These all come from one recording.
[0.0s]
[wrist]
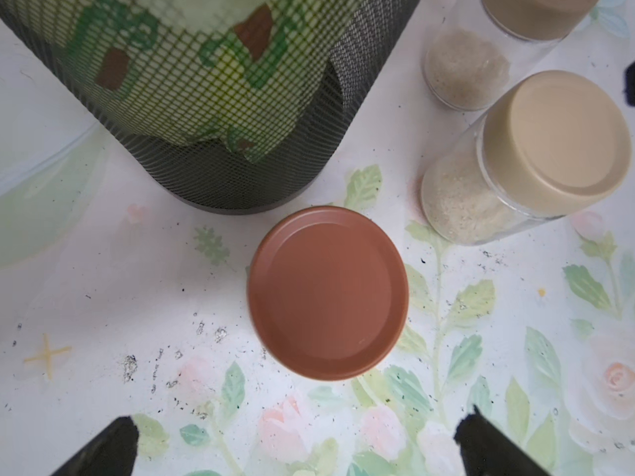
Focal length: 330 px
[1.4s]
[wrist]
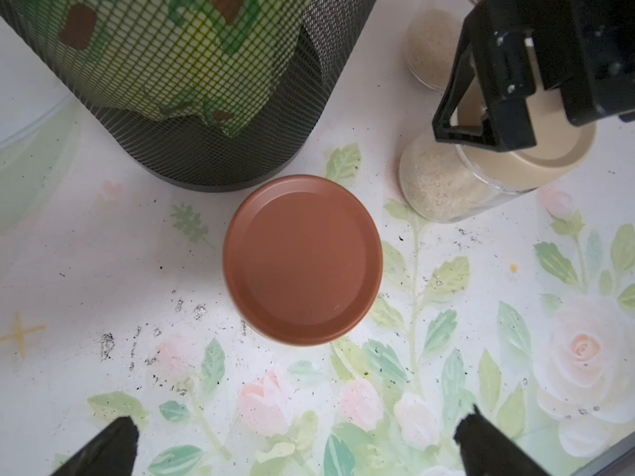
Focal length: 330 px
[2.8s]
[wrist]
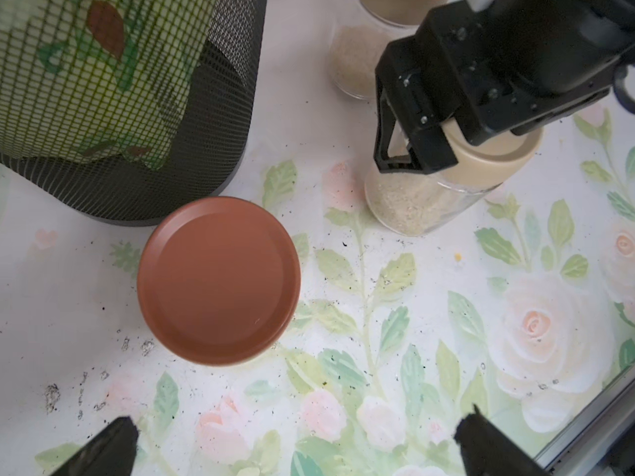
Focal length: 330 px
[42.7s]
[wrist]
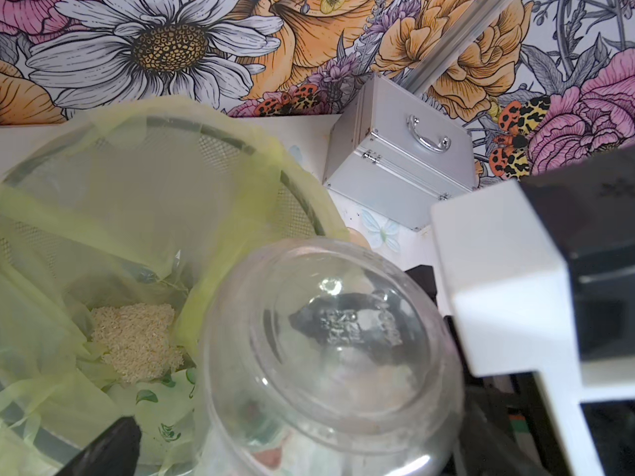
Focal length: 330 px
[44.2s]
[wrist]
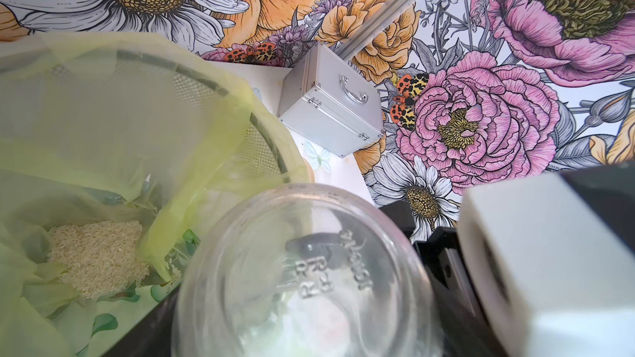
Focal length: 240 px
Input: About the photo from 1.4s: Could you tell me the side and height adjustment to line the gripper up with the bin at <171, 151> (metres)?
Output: 0.088 left, 0.041 up
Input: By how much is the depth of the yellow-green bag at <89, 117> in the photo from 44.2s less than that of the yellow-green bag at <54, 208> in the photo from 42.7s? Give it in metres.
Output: 0.034
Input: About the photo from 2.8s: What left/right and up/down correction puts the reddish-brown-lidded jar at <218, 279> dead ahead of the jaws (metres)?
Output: 0.042 left, 0.000 up
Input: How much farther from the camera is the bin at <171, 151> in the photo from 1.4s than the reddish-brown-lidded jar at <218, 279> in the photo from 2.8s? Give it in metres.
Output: 0.059
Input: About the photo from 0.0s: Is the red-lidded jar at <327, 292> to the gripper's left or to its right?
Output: right
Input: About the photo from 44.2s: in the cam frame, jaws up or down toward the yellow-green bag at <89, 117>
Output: up
